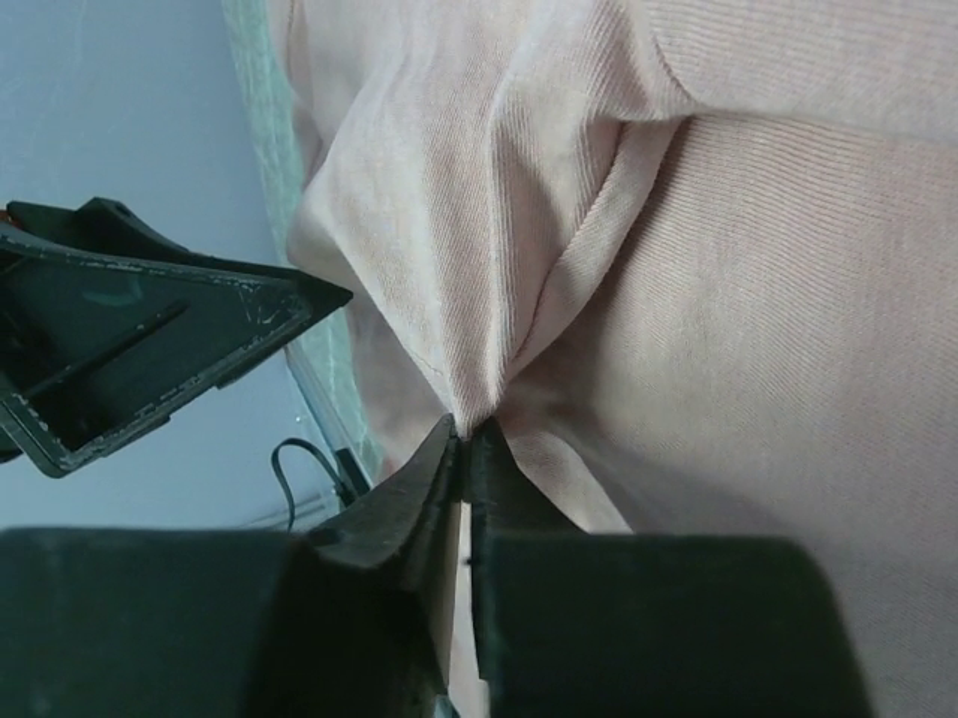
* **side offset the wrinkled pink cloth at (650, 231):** Right 31 mm
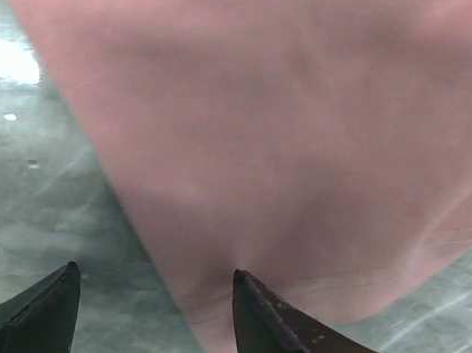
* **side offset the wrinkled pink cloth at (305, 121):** Right 46 mm
